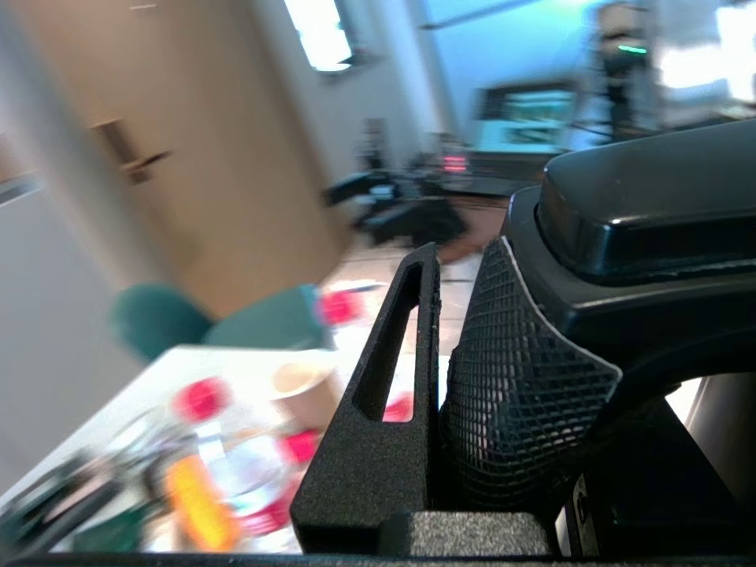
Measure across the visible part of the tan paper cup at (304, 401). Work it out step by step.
True size ≈ 7.4 cm
Edge pixels: (302, 426), (309, 364)
Size in the image = √((309 - 302)² + (426 - 364)²) = 62 px
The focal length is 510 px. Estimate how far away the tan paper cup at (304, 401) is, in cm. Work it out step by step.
Distance = focal length · true size / size in the image = 510 · 7.4 / 62 = 60.9 cm
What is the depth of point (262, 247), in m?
2.749
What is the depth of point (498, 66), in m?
1.715
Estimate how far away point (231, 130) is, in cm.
259.2
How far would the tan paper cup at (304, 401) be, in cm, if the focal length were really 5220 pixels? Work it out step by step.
Distance = focal length · true size / size in the image = 5220 · 7.4 / 62 = 623.0 cm
